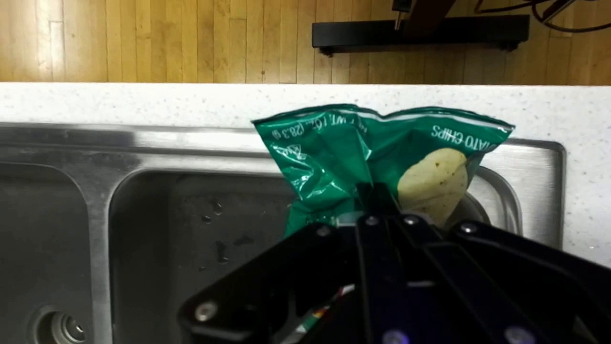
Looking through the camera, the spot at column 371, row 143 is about 163 millimetres away.
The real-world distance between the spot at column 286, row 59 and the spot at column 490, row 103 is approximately 971 millimetres.
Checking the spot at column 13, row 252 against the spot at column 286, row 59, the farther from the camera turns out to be the spot at column 286, row 59.
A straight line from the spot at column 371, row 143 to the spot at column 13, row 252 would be 617 millimetres long.
